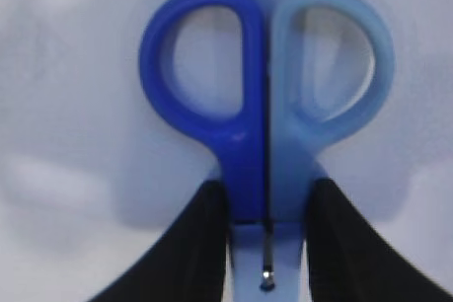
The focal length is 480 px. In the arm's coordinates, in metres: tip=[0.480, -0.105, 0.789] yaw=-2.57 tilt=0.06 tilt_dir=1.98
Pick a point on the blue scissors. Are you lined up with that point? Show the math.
Blue scissors: pixel (264, 107)
Going straight down, the gripper lands at: (263, 194)
Offset right in the picture ~ 0.000 m
Offset up in the picture ~ 0.028 m
Picture right, in the arm's axes = (cos(yaw), sin(yaw)) = (cos(-2.57), sin(-2.57)) = (-0.841, -0.541)
Picture up, in the arm's axes = (-sin(yaw), cos(yaw)) = (0.541, -0.841)
Move = offset right * picture right + offset up * picture up = 0.000 * (-0.841, -0.541) + 0.028 * (0.541, -0.841) = (0.015, -0.024) m
Target = tip + move = (0.480, -0.105) + (0.015, -0.024) = (0.495, -0.129) m
Length of the move = sqrt(0.015**2 + (-0.024)**2) = 0.028 m
Lined up (within 0.02 m)? 0.028 >= 0.02, so no
